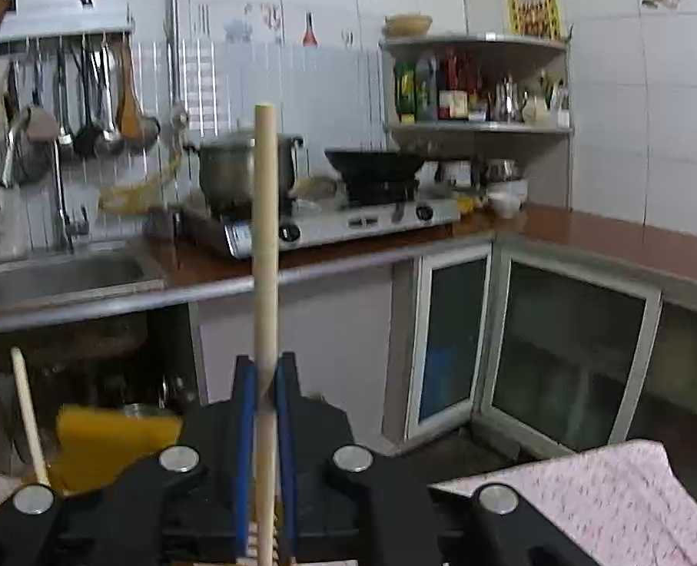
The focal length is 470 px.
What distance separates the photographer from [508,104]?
1557mm

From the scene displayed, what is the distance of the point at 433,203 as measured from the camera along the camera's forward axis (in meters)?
1.29

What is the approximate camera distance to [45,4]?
98.5 centimetres

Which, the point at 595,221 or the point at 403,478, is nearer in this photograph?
the point at 403,478

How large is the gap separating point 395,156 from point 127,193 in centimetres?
77.6

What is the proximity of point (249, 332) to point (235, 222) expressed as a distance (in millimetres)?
248

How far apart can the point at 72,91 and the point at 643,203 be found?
1879 mm

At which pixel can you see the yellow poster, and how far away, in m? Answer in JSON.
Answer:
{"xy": [532, 4], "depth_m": 1.594}

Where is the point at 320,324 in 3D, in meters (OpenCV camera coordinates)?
(-0.067, 0.103, 1.175)

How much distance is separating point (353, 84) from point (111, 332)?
1.25 metres

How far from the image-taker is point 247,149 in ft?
3.54

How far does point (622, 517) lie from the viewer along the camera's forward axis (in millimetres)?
321

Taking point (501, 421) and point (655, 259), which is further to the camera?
point (501, 421)

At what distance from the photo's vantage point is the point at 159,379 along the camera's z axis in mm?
1256

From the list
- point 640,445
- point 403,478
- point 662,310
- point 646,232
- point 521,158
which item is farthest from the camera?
point 521,158

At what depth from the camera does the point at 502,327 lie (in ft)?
4.61

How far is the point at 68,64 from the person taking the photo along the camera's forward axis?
1.03m

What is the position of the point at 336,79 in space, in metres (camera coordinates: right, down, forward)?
(-0.024, -0.733, 1.608)
